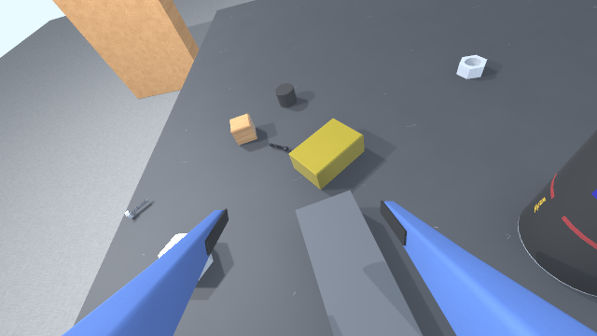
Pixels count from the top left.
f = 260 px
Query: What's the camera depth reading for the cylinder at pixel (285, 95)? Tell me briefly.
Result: Close to 33.9 centimetres.
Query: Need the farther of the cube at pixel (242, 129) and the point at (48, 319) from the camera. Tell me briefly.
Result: The point at (48, 319).
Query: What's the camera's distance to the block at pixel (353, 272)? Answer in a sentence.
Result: It's 18.0 centimetres away.
